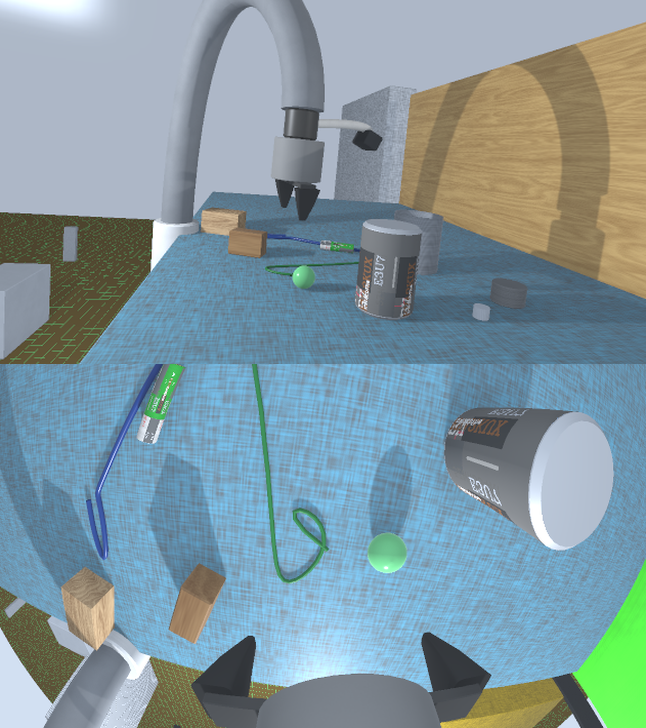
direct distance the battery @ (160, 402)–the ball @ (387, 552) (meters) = 0.21
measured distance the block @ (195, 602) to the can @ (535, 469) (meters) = 0.24
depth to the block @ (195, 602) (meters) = 0.20
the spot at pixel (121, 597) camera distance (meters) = 0.26
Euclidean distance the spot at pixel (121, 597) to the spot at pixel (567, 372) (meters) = 0.53
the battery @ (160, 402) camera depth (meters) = 0.16
